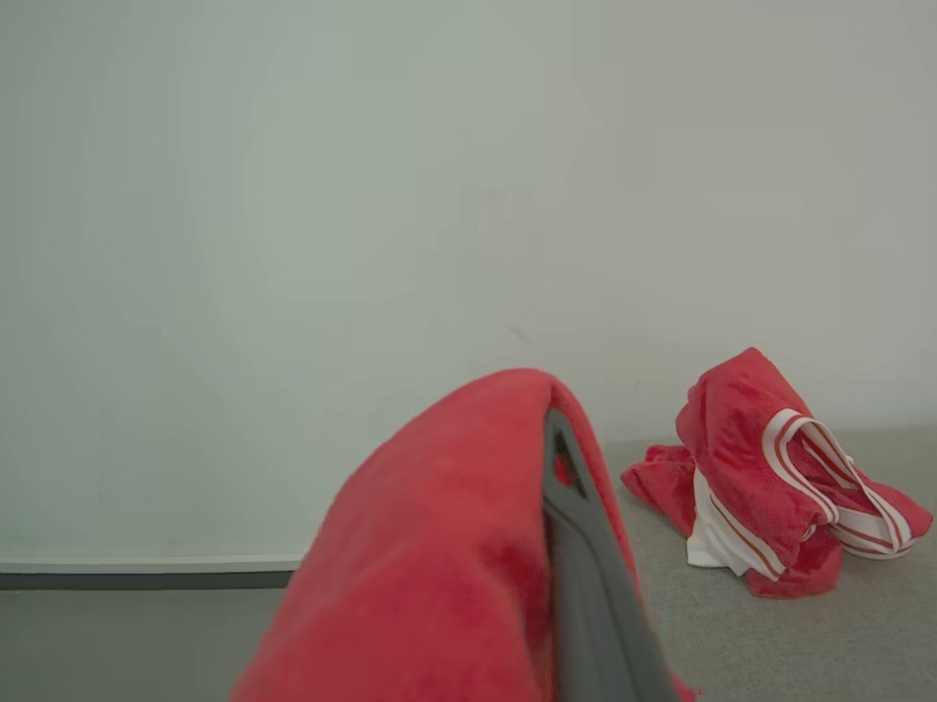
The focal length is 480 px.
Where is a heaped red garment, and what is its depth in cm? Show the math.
Pixel: (762, 485)
Opposite edges: (709, 564), (831, 435)
Size in the image = sqrt((831 - 709)^2 + (564 - 435)^2) = 178 px
Real size ≈ 12.4 cm
Depth = focal length * real size / size in the image = 480 * 12.4 / 178 = 33.4 cm
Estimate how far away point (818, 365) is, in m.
0.636
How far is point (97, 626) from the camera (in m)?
0.722
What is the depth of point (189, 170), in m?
0.516
